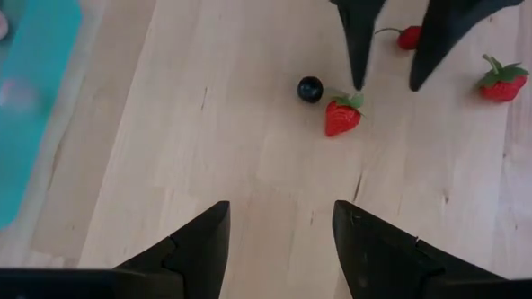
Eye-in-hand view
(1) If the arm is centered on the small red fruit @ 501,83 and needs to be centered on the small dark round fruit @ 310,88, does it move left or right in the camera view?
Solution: left
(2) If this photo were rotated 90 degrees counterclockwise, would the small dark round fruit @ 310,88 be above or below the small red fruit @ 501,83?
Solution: below
